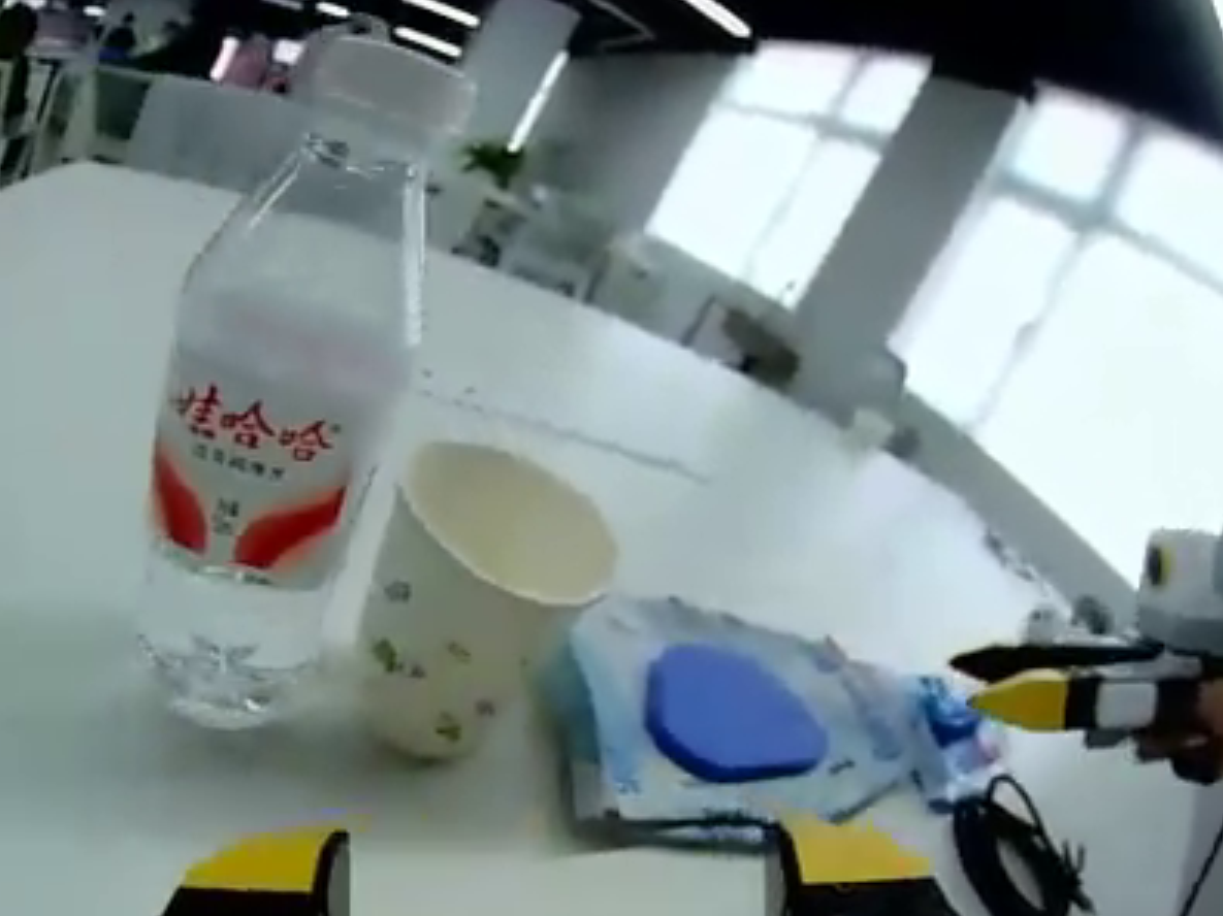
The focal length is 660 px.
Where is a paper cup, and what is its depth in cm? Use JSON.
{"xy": [493, 549], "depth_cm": 21.4}
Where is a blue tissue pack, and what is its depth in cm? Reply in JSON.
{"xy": [707, 722], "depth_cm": 25.8}
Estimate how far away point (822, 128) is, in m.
2.823
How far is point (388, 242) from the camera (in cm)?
11.7
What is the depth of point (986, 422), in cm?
211.6
